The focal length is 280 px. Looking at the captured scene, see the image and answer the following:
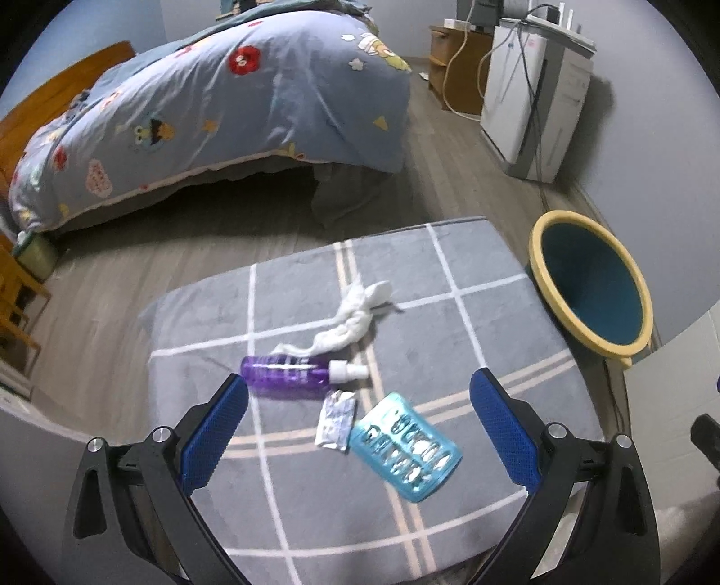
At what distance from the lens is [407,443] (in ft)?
0.75

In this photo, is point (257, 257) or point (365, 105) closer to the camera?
point (365, 105)

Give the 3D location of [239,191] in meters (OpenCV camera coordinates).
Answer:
(-0.406, -0.353, 0.818)

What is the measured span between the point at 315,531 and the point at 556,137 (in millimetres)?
1168

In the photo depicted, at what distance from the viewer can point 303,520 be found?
0.19 meters

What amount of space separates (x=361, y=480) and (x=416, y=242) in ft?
0.96

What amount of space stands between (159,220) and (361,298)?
920mm

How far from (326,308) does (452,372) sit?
0.16 metres

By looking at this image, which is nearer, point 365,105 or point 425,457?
point 425,457

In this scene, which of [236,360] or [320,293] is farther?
[320,293]

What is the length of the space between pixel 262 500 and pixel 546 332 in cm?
36.5

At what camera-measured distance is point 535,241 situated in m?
0.32

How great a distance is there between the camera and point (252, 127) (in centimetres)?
49.6

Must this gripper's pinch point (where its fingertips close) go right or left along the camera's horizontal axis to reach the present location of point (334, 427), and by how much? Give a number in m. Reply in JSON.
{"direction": "left", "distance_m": 0.024}

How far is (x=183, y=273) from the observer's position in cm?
64.5

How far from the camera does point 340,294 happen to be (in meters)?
0.33

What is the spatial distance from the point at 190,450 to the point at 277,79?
2.027 feet

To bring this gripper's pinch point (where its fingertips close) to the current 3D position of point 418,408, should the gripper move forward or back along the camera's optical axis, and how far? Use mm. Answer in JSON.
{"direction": "forward", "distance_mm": 124}

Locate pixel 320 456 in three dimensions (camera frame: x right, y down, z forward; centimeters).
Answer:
(-3.9, 15.2, 23.2)

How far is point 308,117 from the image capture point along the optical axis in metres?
0.46

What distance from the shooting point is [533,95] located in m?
0.56

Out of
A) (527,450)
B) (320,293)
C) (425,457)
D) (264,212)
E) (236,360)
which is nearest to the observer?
(527,450)

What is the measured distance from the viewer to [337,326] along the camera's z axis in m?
0.29

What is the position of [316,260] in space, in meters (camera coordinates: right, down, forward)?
(-0.057, -0.048, 0.352)

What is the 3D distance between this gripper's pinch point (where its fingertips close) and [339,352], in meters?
0.16

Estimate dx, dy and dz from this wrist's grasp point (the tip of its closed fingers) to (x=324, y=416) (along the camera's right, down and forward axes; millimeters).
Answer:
(-35, 81, 120)

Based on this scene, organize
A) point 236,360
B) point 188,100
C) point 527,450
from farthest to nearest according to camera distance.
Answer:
point 188,100
point 236,360
point 527,450
